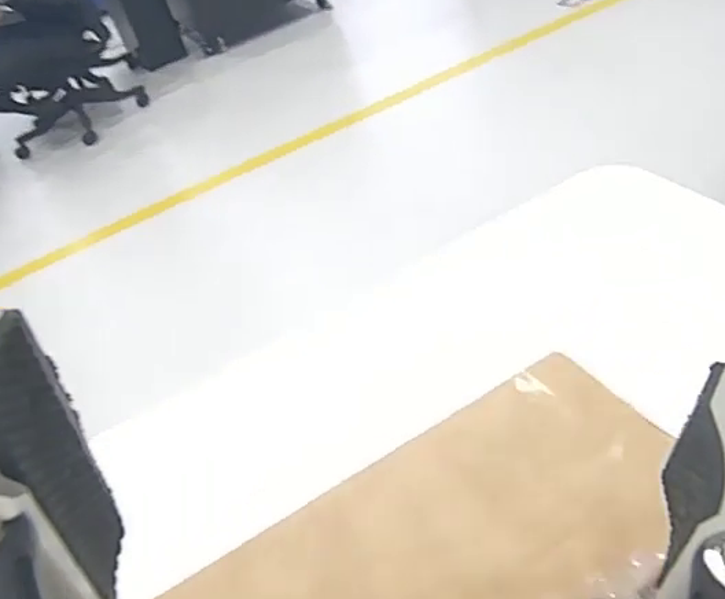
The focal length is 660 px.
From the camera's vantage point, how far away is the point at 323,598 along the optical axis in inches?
10.33

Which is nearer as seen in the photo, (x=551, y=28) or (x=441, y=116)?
(x=441, y=116)

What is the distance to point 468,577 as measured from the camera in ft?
0.830

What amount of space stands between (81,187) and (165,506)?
2376 mm

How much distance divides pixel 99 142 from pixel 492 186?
1.875 m

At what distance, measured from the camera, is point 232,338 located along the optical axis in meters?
1.683

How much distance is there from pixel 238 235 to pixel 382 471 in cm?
183.2

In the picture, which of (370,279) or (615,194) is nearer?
(615,194)

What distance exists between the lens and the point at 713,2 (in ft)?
8.661

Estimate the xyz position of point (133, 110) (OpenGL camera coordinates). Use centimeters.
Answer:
(-108.6, 89.6, -316.4)

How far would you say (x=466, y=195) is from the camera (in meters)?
1.949

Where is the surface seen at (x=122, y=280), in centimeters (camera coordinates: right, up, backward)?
(-73.1, 5.6, -201.4)

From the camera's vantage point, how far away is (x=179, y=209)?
7.493 feet

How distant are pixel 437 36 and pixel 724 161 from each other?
5.287 ft

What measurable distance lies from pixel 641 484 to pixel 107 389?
157.3cm

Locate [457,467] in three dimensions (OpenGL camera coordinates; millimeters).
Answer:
(44, -77, -296)

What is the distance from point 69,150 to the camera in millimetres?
2959

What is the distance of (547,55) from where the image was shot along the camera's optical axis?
2593mm

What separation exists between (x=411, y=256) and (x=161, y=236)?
891mm

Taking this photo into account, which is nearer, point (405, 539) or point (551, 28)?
point (405, 539)

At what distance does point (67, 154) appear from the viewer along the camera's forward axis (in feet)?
9.623

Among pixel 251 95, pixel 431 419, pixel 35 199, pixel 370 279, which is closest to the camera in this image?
pixel 431 419

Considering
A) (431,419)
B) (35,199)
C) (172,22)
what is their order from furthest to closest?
(172,22), (35,199), (431,419)
